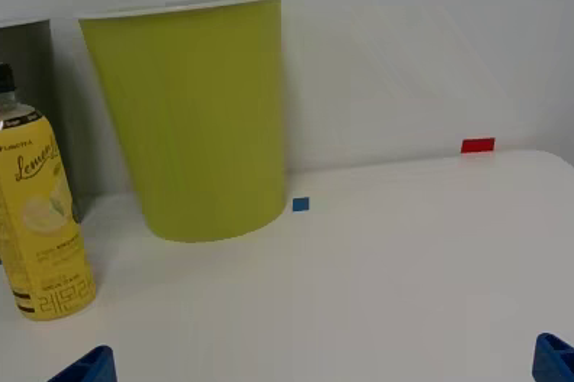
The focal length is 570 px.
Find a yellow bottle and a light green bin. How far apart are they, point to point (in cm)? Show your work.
Yellow bottle: pixel (23, 193), depth: about 42.4 cm
Light green bin: pixel (197, 115), depth: about 52.3 cm
Difference in the image plane: about 13.0 cm
Depth difference = 52.3 - 42.4 = 9.9 cm
Total distance = sqrt(difference in the image plane^2 + depth difference^2) = sqrt(13.0^2 + 9.9^2) = 16.3 cm
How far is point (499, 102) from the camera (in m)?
0.732
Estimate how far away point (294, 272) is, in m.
0.509
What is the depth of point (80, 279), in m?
0.474
